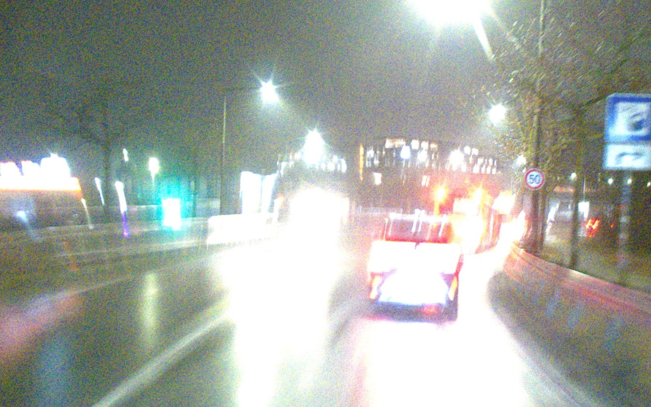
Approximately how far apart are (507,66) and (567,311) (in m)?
4.38

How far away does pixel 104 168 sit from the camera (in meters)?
25.6

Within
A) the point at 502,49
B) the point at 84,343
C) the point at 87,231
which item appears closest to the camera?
the point at 84,343

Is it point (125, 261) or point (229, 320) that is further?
point (125, 261)

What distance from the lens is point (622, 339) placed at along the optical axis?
8807 mm

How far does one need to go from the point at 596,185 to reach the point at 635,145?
70cm

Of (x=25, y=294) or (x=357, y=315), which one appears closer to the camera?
(x=357, y=315)

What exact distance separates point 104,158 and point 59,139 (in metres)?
1.61

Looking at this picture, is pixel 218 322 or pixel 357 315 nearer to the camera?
pixel 218 322

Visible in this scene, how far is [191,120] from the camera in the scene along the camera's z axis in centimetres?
3899

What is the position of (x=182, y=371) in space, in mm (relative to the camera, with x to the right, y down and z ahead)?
(-1488, 1670, 7703)

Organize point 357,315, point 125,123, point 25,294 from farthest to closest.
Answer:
point 125,123
point 25,294
point 357,315

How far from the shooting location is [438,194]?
36.9m

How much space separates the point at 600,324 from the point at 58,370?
7117 millimetres

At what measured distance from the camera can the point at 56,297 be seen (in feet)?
44.7

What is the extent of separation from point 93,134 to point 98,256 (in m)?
4.58

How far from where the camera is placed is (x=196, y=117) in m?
38.9

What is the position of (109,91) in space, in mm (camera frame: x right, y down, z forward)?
(-7571, -3739, 26317)

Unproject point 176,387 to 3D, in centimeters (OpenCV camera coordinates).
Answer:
(-136, 161, 676)

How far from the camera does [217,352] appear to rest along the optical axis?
835cm

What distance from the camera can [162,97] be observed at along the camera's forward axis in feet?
86.0

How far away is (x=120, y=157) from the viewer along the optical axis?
26217 millimetres

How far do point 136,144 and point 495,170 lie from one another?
12744 mm
